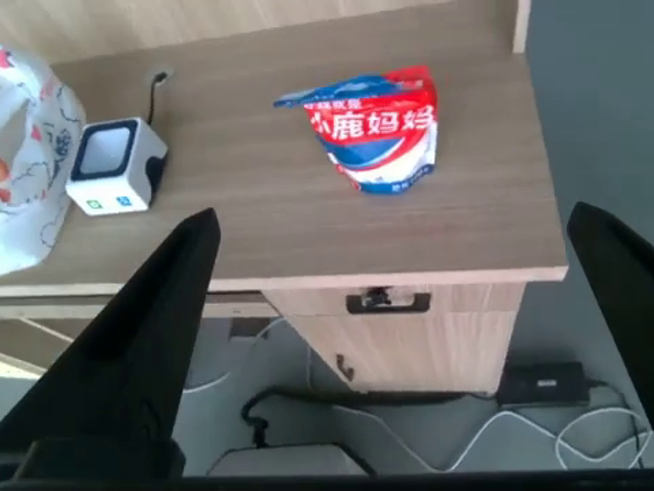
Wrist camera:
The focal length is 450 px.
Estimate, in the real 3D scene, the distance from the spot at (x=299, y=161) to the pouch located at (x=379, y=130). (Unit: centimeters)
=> Roughly 15.6 cm.
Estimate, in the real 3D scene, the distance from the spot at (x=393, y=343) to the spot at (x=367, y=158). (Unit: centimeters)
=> Roughly 34.0 cm.
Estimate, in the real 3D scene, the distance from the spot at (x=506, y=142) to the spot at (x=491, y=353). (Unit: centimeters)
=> Roughly 36.3 cm.
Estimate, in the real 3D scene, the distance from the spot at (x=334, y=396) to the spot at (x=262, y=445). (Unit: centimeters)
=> Roughly 21.0 cm.
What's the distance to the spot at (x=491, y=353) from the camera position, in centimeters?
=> 71.3 cm.
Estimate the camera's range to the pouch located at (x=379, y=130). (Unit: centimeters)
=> I'd estimate 45.5 cm.
